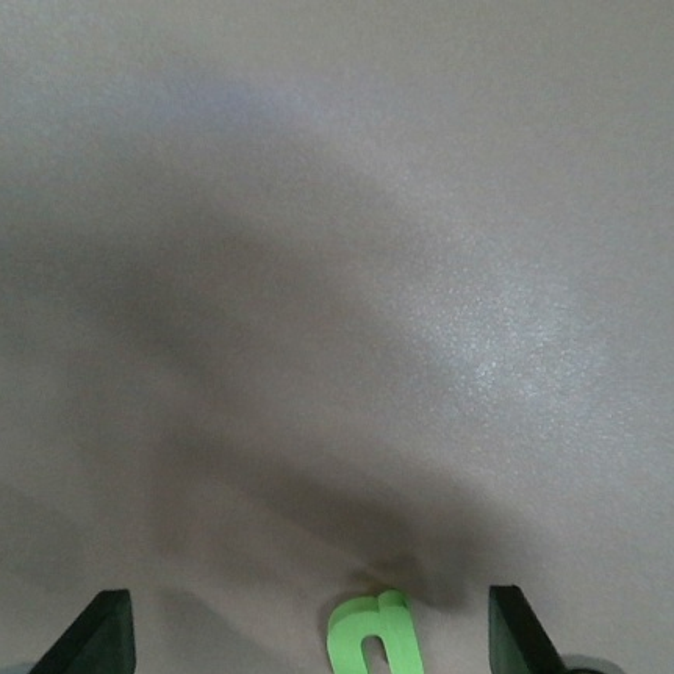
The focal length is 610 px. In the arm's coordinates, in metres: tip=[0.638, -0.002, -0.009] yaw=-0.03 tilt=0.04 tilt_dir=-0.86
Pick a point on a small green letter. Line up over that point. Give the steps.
Small green letter: pixel (346, 645)
Where the gripper would land: (311, 598)
Gap right in the image ≈ 0.009 m
Gap up in the image ≈ -0.009 m
Image right, in the arm's axes = (cos(yaw), sin(yaw)) = (cos(-0.03), sin(-0.03)) = (1.000, -0.030)
Image up, in the arm's axes = (-sin(yaw), cos(yaw)) = (0.030, 1.000)
Move = gap right * image right + gap up * image up = 0.009 * (1.000, -0.030) + (-0.009) * (0.030, 1.000) = (0.009, -0.009) m
Goal = tip + move = (0.638, -0.002) + (0.009, -0.009) = (0.647, -0.011) m
Distance to move = sqrt(0.009^2 + (-0.009)^2) = 0.013 m
Lined up to begin with (within 0.02 m)? 0.013 < 0.02, so yes
